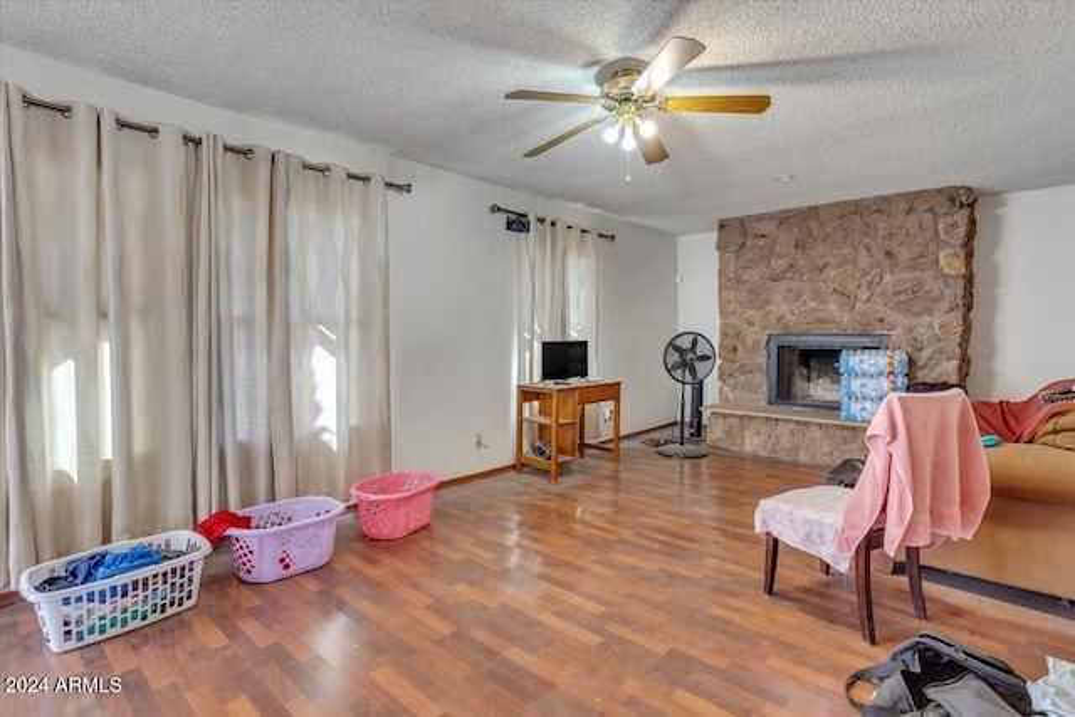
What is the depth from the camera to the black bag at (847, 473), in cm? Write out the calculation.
Edges: (827, 473), (861, 473)
Actual size across the view ≈ 21.2 cm
Size in pixels = 861 - 827 = 34 px
Focal length ≈ 520 px
Depth = focal length × actual size / size in pixels = 520 × 21.2 / 34 = 324.2 cm
